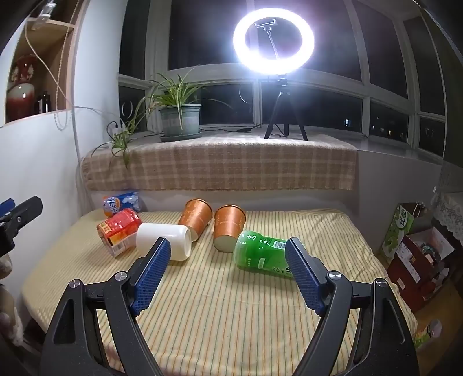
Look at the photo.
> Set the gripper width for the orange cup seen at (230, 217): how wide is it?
~2.2 in
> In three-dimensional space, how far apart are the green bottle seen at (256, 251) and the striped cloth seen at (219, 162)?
~10.3 in
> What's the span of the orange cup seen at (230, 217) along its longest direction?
~4.0 in
